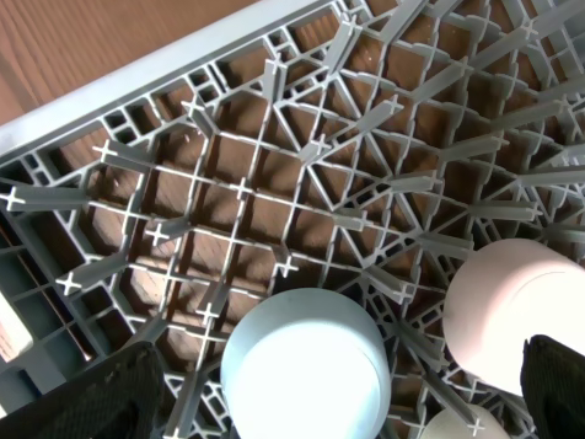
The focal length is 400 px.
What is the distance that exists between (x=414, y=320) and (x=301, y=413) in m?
0.14

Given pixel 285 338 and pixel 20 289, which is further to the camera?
pixel 20 289

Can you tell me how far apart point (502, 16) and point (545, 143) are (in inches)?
4.80

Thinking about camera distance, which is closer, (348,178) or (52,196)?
(52,196)

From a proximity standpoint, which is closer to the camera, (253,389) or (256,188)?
(253,389)

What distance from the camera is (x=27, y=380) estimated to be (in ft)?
0.83

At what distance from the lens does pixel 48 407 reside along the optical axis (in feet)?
0.22

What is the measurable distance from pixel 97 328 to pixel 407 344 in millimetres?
238

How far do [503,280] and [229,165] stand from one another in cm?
22.6

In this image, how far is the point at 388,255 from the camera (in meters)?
0.34

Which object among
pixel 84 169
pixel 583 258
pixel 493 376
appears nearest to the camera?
pixel 493 376

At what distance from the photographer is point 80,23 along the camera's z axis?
316 mm

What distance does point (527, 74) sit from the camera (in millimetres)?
348

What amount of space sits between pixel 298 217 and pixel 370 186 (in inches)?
2.60

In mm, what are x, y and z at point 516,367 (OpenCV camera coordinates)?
(157, 103, 263)

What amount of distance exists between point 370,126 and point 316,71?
0.219 feet

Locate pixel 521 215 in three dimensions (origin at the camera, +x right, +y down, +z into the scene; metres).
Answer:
(0.166, -0.003, 0.273)

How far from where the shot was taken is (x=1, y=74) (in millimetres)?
312

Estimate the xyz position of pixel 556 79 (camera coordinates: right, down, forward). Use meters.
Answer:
(0.243, -0.130, 0.343)

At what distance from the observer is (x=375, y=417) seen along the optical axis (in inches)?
9.93

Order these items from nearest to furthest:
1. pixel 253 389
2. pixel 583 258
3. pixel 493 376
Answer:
pixel 253 389 → pixel 493 376 → pixel 583 258

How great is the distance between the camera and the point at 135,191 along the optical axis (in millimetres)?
312

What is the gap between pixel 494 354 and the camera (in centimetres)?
26.4
